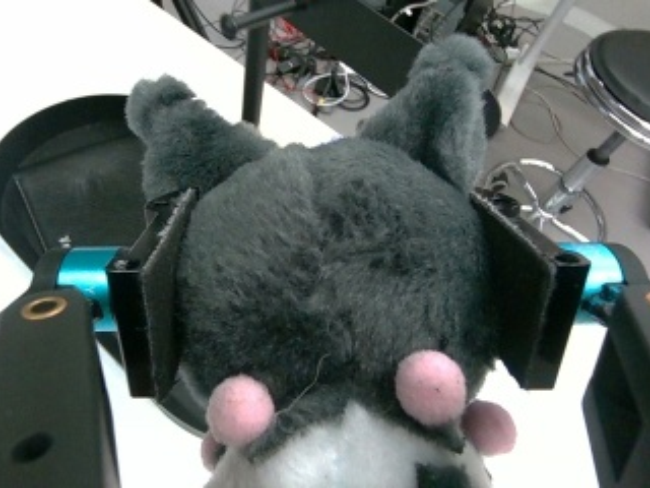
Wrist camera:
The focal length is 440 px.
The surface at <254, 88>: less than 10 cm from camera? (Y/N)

N

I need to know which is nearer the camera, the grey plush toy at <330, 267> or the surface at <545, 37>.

grey plush toy at <330, 267>

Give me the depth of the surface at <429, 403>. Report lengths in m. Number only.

0.07

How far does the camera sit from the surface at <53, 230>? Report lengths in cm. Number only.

28

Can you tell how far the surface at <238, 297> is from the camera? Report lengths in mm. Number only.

81

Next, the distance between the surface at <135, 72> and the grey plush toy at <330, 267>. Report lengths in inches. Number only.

15

